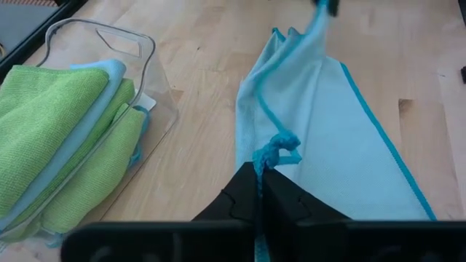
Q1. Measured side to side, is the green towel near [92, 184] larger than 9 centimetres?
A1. nope

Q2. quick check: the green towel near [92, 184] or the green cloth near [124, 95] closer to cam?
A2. the green towel

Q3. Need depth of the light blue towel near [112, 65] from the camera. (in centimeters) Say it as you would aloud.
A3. twenty-eight centimetres

